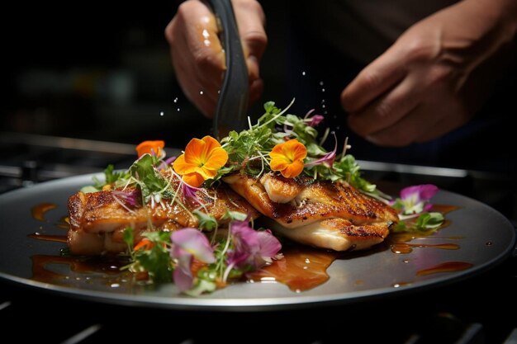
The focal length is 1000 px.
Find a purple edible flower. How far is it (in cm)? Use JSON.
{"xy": [187, 254], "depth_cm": 49.9}
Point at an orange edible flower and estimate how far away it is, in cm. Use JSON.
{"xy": [201, 161], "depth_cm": 56.2}
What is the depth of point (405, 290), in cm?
48.2
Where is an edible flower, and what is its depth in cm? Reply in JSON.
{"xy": [250, 247], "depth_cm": 51.8}
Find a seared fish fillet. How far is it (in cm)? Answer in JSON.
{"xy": [119, 214], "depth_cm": 53.9}
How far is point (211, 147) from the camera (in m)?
0.561
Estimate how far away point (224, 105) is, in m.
0.635
